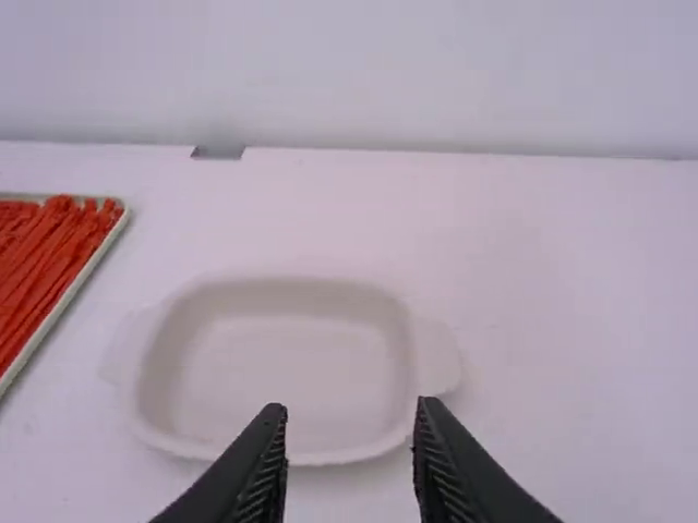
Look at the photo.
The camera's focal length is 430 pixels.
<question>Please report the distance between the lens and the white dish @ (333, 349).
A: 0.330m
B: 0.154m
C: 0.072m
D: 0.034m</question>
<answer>A: 0.330m</answer>
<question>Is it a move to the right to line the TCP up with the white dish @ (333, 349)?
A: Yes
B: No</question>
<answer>B: No</answer>
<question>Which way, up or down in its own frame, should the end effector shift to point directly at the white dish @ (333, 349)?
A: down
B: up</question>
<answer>A: down</answer>
